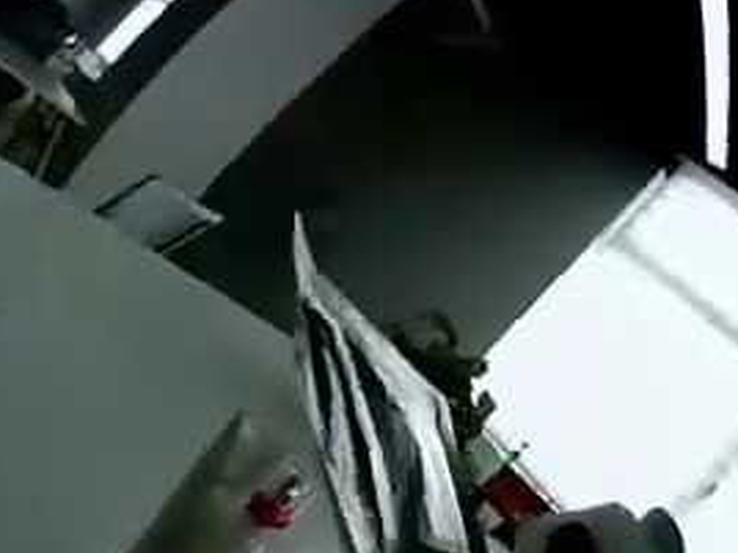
> If you stretched a string from point column 205, row 257 straight to point column 56, row 411, how long would it be? Answer in metres. Answer in a sentence.
They're about 3.44 m apart.
> If you stretched a string from point column 574, row 372 straight to point column 651, row 295, how long would it be? Answer in metres. Answer in a sentence.
They're about 0.55 m apart.
> If you stretched a string from point column 235, row 56 straight to point column 45, row 243, how long would it be? Answer in metres. Answer in a sentence.
They're about 2.33 m apart.
> What's the distance to point column 651, row 295 from the camera position? Answer in metres. Tell me briefly.
2.60 m from the camera.
> Could you estimate how far point column 45, row 243 is from the camera? Answer in metres. Answer in a sentence.
It's roughly 0.83 m from the lens.
> I'd like the distance from the camera to point column 235, row 56. Answer in metres. Tell me briefly.
Somewhere near 2.86 m.
